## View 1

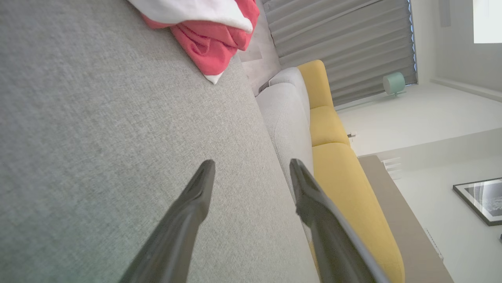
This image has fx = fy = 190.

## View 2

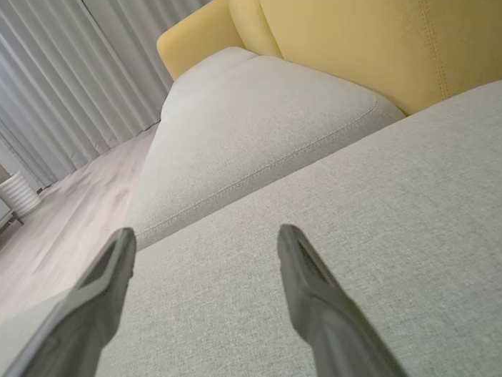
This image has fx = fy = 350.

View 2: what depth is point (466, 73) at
About 0.55 m from the camera.
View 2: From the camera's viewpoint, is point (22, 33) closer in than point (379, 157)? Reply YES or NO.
NO
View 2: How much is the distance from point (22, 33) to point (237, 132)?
About 3.63 m apart.
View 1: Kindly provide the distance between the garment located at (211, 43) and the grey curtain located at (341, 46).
They're about 3.72 m apart.
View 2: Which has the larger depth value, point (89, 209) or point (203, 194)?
My answer is point (89, 209).
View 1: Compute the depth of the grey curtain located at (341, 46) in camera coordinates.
Approximately 3.16 m.
